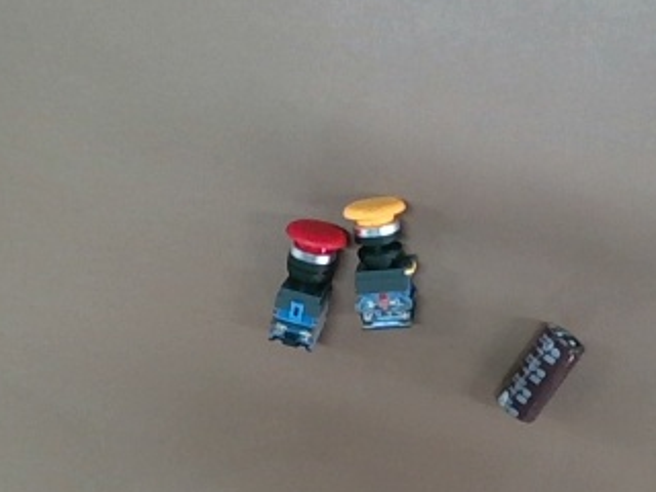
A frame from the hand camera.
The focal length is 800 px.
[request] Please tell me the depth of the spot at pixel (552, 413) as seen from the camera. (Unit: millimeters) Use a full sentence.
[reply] Relative to the camera, the spot at pixel (552, 413) sits at a depth of 522 mm.
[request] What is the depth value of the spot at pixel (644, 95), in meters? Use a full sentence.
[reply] In camera coordinates, the spot at pixel (644, 95) has a depth of 0.465 m.
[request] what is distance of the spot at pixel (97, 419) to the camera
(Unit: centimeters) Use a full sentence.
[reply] Seen from the camera, the spot at pixel (97, 419) lies at a depth of 59.4 cm.
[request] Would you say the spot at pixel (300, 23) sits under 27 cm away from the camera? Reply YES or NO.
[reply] NO
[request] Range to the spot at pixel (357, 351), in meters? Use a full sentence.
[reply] In camera coordinates, the spot at pixel (357, 351) has a depth of 0.541 m.
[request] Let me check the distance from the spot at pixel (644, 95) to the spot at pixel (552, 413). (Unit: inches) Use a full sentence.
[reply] The 3D distance between the spot at pixel (644, 95) and the spot at pixel (552, 413) comes to 8.5 in.
